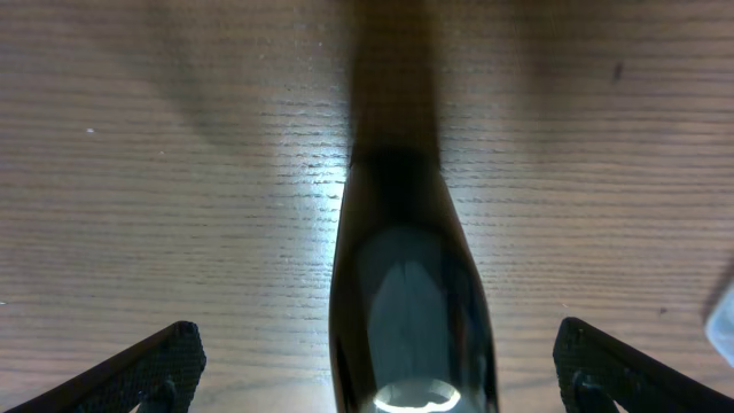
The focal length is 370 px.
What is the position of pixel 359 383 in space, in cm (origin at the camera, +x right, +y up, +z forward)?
(-0.2, -3.1, 6.5)

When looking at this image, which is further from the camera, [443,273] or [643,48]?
[643,48]

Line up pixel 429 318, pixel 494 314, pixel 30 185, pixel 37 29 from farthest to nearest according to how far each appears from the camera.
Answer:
pixel 494 314
pixel 30 185
pixel 37 29
pixel 429 318

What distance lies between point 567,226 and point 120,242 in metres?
0.171

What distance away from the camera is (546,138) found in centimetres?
12.2

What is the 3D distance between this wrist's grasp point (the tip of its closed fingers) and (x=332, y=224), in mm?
53

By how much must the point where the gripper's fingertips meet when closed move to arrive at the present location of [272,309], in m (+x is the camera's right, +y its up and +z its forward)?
(-0.042, -0.010, 0.065)

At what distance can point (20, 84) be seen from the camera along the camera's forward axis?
113 millimetres

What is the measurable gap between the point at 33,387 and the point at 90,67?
176 mm

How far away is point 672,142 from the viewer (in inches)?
4.85

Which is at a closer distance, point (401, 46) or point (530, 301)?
point (401, 46)

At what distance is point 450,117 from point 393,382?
84 mm

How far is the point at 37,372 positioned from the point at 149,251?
4.20 inches

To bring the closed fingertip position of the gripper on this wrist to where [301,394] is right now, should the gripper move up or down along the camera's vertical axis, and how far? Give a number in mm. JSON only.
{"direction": "down", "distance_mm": 63}

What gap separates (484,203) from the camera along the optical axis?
13.5 centimetres

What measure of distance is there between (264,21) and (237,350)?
142 mm

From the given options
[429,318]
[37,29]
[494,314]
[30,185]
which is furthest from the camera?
[494,314]

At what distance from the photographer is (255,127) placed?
120 mm

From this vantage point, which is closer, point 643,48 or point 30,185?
point 643,48

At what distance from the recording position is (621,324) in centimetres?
16.6

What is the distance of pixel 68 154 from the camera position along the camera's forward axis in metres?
0.124

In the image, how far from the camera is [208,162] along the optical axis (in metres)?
0.126

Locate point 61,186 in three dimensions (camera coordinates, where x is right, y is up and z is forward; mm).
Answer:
(-110, 7, 130)

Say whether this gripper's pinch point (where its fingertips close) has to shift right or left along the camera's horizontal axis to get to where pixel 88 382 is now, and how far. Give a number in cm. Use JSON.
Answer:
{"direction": "left", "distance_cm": 4.7}

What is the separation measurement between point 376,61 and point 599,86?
69mm

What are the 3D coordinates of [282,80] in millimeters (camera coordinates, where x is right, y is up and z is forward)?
(-27, 39, 113)

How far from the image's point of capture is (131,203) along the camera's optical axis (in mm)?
134
